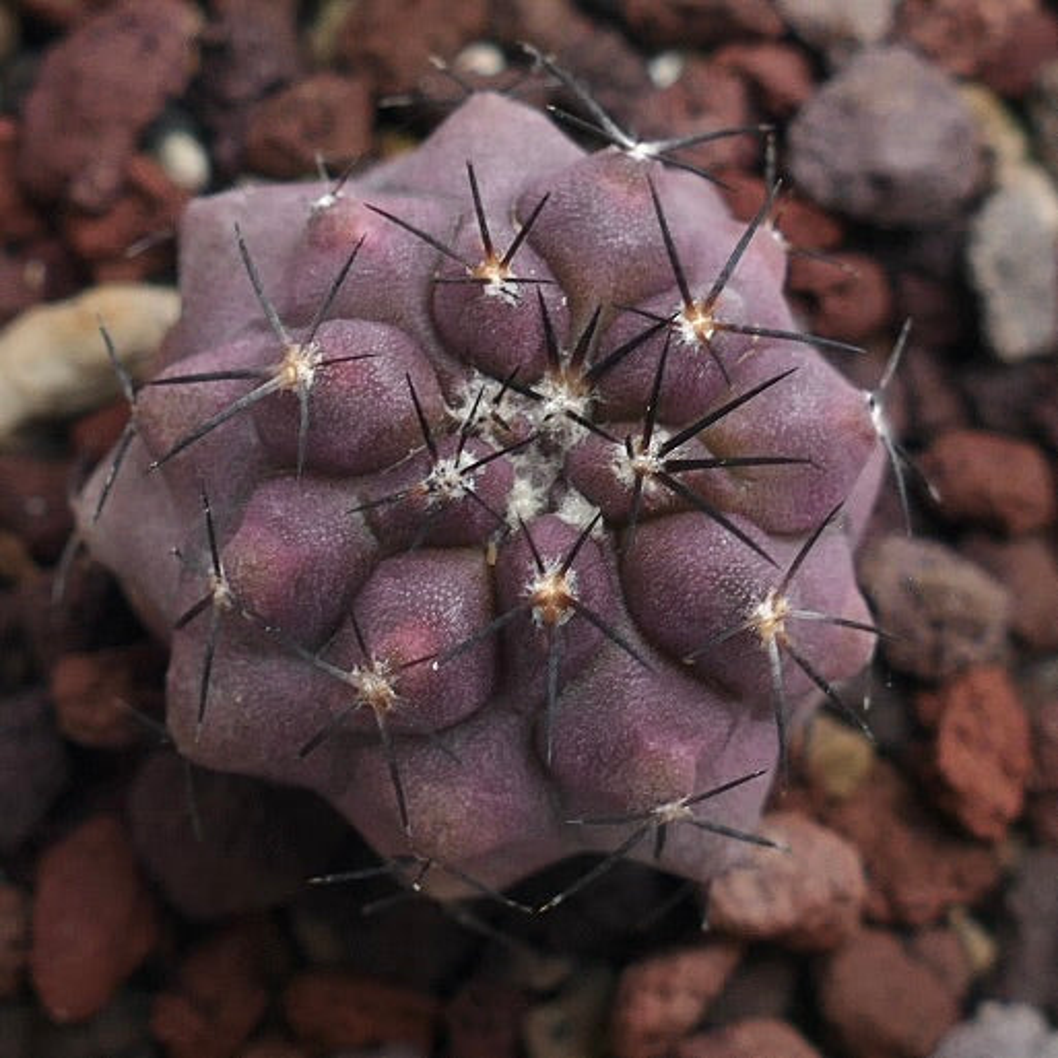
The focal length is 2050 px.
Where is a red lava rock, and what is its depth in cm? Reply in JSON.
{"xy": [89, 920], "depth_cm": 12.0}
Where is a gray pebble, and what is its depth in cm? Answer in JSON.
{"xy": [887, 143], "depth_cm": 13.1}
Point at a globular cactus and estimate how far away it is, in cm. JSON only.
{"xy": [493, 502], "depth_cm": 9.7}
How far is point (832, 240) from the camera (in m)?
0.14
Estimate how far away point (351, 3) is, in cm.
13.9
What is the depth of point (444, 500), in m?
0.10
